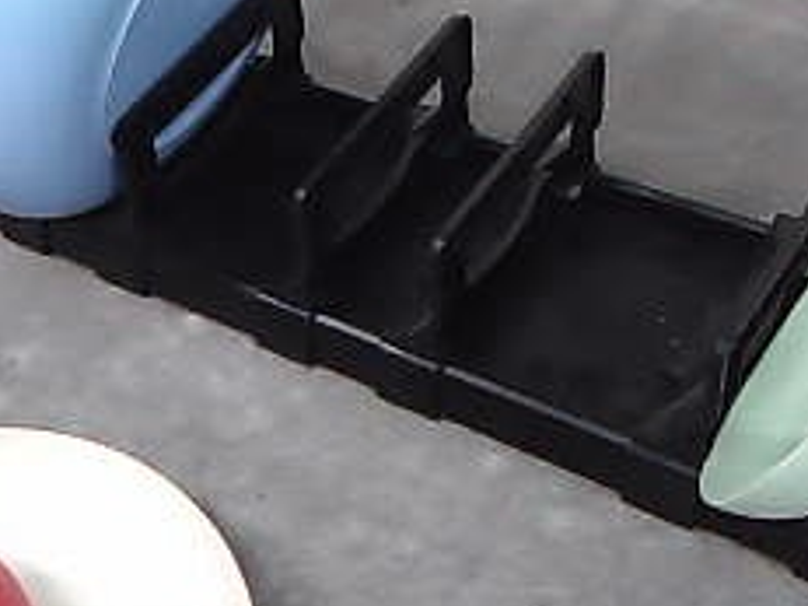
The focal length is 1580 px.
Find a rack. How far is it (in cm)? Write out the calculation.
Pixel: (540, 299)
Edges: (423, 415), (573, 64)
Size in pixels = sqrt((573 - 423)^2 + (415 - 64)^2) = 382 px
Physical size: about 12.5 cm
Depth = focal length * physical size / size in pixels = 1580 * 12.5 / 382 = 51.7 cm
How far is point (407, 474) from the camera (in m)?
0.51
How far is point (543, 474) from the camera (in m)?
0.50
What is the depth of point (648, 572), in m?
0.47
